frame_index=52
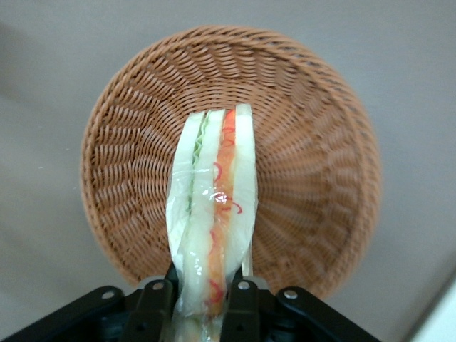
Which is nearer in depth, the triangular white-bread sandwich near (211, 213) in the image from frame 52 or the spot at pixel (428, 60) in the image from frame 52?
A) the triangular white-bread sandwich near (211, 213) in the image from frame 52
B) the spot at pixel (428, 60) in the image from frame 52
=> A
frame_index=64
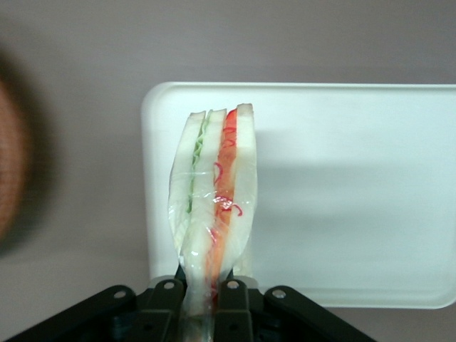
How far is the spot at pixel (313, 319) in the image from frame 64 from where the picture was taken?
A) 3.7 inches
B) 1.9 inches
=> A
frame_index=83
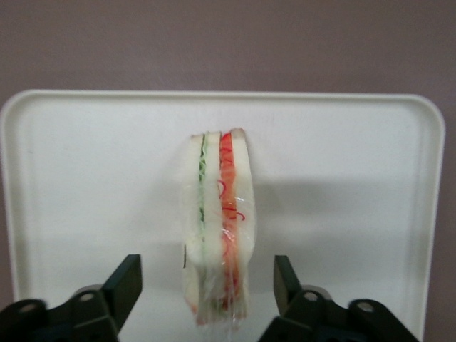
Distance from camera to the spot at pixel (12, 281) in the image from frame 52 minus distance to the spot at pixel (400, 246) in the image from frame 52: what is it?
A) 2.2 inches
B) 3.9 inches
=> B
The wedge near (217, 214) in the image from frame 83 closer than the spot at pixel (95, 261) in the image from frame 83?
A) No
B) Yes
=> B
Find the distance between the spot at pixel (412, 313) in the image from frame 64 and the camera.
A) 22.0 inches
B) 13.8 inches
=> B
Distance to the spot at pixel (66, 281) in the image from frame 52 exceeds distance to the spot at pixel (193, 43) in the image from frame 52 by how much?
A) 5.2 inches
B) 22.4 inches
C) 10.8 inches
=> A
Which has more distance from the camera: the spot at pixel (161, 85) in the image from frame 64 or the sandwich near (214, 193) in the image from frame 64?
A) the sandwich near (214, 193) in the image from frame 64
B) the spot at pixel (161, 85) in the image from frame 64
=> B
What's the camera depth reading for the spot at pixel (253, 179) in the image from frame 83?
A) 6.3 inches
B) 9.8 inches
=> B
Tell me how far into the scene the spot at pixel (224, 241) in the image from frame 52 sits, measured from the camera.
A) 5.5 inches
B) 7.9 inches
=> A
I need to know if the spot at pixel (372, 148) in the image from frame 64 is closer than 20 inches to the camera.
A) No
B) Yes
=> B
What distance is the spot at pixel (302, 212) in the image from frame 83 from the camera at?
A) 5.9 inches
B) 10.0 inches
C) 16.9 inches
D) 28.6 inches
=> B
